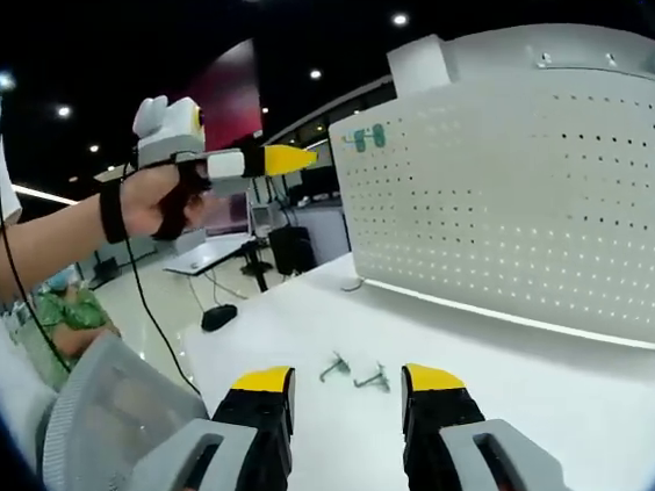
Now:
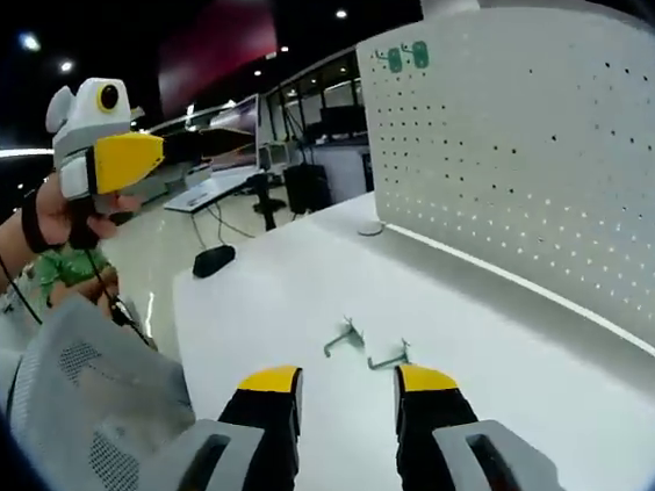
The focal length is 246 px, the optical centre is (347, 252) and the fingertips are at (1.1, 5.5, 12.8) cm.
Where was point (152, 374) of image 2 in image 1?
[178, 405]
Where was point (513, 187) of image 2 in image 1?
[479, 238]
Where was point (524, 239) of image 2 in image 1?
[488, 278]
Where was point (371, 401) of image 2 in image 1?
[358, 410]
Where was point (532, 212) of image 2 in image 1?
[498, 256]
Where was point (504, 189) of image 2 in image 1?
[471, 241]
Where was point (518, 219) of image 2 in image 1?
[485, 263]
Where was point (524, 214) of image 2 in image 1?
[490, 258]
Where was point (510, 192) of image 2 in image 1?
[476, 242]
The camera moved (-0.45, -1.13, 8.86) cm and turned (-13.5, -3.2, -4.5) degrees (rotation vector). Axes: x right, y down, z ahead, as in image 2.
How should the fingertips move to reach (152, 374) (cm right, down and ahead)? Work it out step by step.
In image 1: (178, 405)
Lens distortion: too large to triangulate
Depth by eye ≈ 18.2 cm
Right of the camera ≈ -21.6 cm
Down from the camera ≈ 13.5 cm
From the fingertips = (right, down, depth) - fingertips = (-21.6, 13.5, 18.2) - (1.1, 5.5, 12.8) = (-22.7, 8.0, 5.4) cm
Between the fingers? no
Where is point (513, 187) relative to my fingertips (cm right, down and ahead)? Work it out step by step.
In image 1: (479, 238)
Lens distortion: too large to triangulate
Depth by eye ≈ 24.8 cm
Right of the camera ≈ 20.8 cm
Down from the camera ≈ -8.2 cm
From the fingertips = (right, down, depth) - fingertips = (20.8, -8.2, 24.8) - (1.1, 5.5, 12.8) = (19.7, -13.7, 12.0) cm
Between the fingers? no
